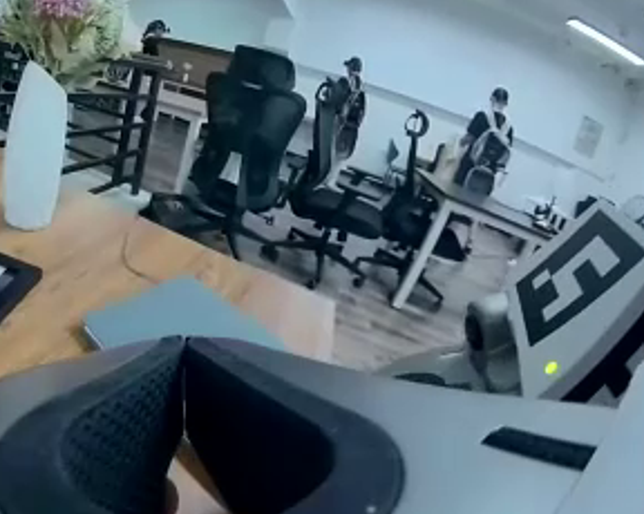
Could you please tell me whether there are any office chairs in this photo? Yes, there are.
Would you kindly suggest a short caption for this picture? A tilted view of an office
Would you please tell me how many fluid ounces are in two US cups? Two US cups contain 16 US fluid ounces.
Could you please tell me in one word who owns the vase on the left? Unknown
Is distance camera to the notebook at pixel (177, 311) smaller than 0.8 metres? yes
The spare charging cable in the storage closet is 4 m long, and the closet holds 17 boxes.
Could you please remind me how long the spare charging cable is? It's 4 m long.
